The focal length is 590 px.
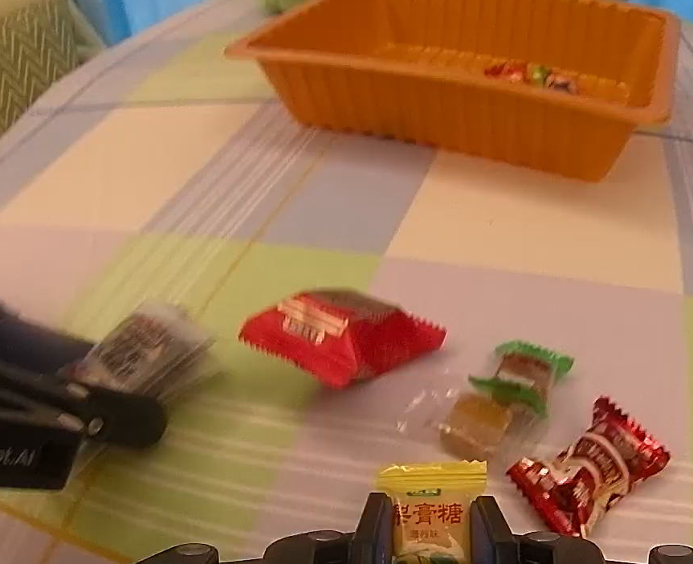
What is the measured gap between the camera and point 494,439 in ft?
0.640

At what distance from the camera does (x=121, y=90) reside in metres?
0.529

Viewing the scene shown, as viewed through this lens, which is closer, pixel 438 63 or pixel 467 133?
pixel 467 133

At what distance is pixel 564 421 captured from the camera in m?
0.207

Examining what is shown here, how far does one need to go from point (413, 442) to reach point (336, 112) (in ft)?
0.799

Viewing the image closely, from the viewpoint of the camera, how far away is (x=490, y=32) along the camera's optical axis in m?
0.463

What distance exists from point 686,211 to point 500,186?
4.29 inches

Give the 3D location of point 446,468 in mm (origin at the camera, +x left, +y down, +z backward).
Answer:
(-25, 47, -146)

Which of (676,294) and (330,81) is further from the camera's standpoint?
(330,81)

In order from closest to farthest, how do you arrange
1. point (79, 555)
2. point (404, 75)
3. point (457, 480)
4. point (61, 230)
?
point (457, 480)
point (79, 555)
point (404, 75)
point (61, 230)

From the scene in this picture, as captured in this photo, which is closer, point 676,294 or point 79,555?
point 79,555

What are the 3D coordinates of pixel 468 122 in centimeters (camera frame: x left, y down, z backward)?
(-6.8, -9.4, -33.7)

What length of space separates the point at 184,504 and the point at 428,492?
0.334 feet

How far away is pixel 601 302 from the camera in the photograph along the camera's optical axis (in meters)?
0.254

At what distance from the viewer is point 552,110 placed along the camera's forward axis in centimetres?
29.6

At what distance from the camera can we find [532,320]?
9.83 inches

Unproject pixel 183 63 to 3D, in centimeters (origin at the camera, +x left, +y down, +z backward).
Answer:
(16.5, -21.8, -55.9)

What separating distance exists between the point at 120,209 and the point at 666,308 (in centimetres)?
31.4

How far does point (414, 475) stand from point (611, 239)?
20.0cm

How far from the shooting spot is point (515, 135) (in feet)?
1.076

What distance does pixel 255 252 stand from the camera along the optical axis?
0.307 meters

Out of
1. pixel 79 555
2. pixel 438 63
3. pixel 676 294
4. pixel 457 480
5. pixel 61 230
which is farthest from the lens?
pixel 438 63

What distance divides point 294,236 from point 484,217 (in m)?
0.099
